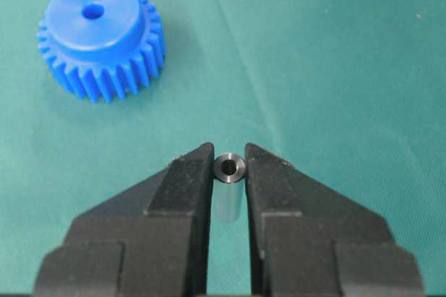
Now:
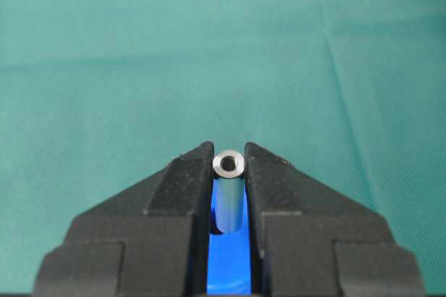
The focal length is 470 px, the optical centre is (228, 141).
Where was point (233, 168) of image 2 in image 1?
moved
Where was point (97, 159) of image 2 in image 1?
[9, 8]
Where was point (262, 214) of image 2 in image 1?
on the gripper
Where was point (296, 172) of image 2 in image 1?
on the gripper
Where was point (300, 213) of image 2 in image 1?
on the gripper
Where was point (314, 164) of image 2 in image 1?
out of view
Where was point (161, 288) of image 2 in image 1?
on the gripper
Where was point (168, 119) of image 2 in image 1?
out of view
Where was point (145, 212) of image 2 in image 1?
on the gripper
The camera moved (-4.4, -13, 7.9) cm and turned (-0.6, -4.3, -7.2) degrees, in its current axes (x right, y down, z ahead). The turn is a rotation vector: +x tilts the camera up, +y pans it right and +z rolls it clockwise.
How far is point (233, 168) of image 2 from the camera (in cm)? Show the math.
Same point in image 1: it moved, so can't triangulate
Estimated depth ≈ 14.4 cm
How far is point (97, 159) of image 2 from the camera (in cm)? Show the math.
Same point in image 1: (9, 8)
Lens distortion: small
With the camera's turn undone = (9, 8) rotated by (0.6, 4.3, 7.2) degrees = (68, -17)
Disparity in y = -17 - 159 = -176 px
Pixels from centre = -17 - 141 = -158 px
Depth = (focal length * move down - pixels from centre * move ahead) / disparity = (470 * (-13) - (-158) * 7.9) / (-176) = (-6110 - (-1248.2)) / (-176) = -4861.8 / (-176) = 27.6 cm
